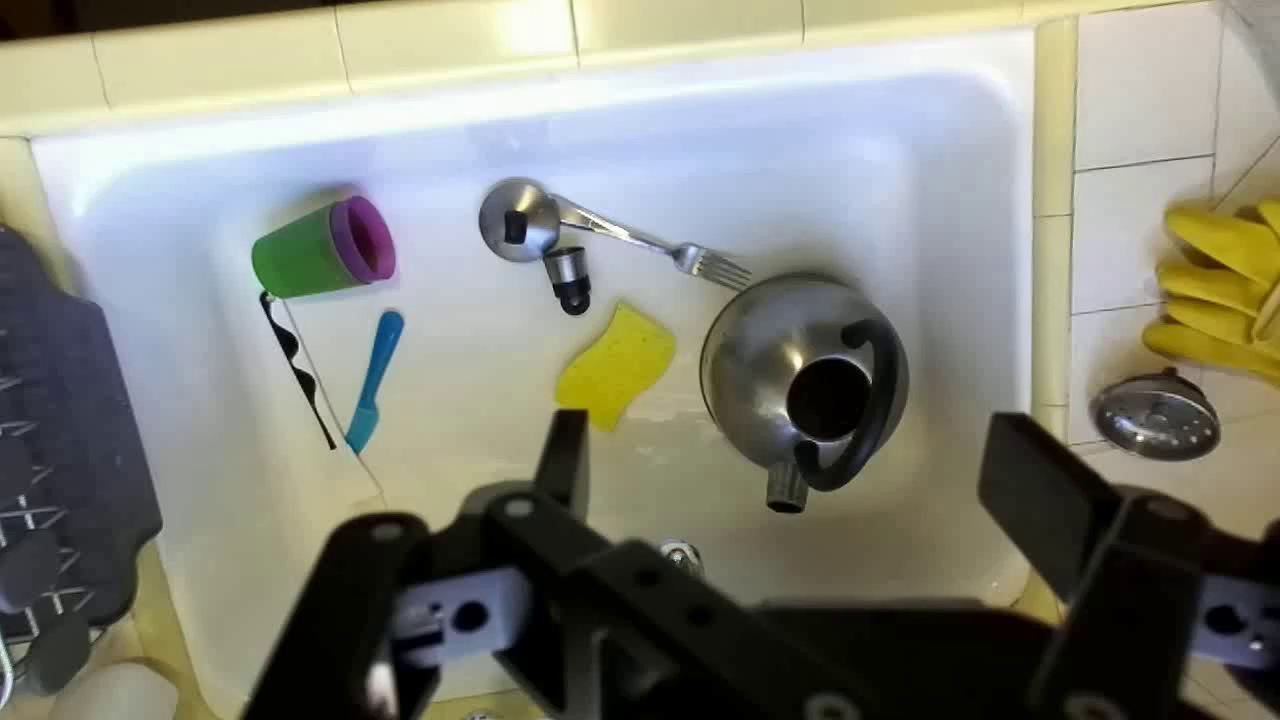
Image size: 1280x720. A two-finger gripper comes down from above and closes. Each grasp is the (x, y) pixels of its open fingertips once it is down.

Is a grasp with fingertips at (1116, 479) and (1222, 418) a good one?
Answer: Yes

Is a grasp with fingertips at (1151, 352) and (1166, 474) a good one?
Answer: Yes

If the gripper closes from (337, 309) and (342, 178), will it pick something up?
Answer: Yes

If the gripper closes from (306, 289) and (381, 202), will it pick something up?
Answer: No

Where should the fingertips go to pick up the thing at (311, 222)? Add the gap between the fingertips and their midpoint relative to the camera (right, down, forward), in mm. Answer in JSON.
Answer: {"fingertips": [[292, 200], [358, 302]], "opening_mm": 74, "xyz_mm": [-206, -72, 475]}

